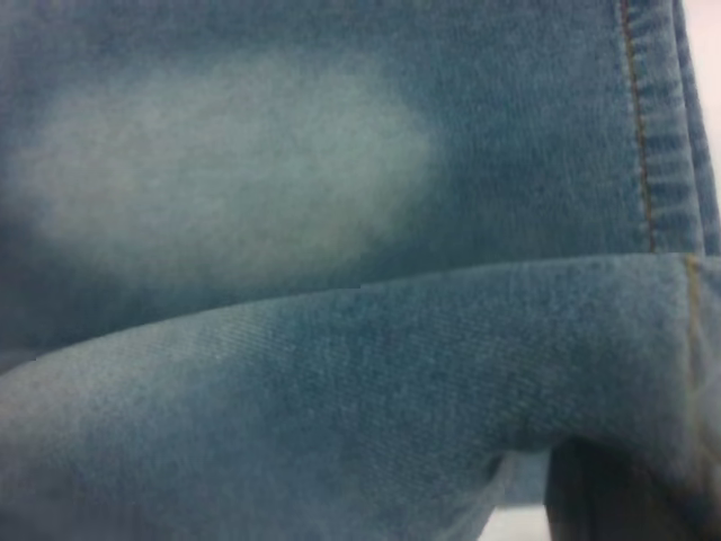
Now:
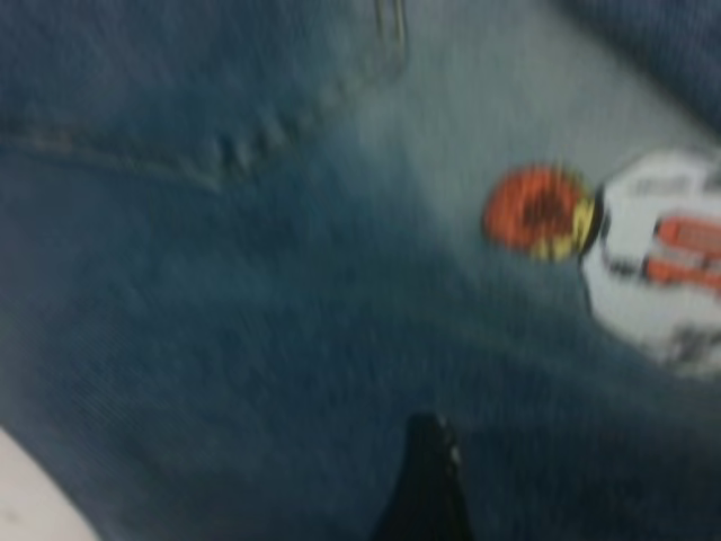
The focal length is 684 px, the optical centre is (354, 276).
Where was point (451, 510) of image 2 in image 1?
on the gripper
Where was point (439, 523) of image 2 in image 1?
on the gripper
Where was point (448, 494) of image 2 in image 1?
on the gripper
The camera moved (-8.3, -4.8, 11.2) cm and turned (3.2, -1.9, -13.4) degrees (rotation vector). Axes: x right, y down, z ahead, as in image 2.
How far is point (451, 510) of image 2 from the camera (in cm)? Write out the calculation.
Same point in image 1: it moves with the camera, so can't triangulate
Estimated depth ≈ 9.1 cm
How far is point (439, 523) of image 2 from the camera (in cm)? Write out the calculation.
Same point in image 1: it moves with the camera, so can't triangulate
Estimated depth ≈ 8.7 cm
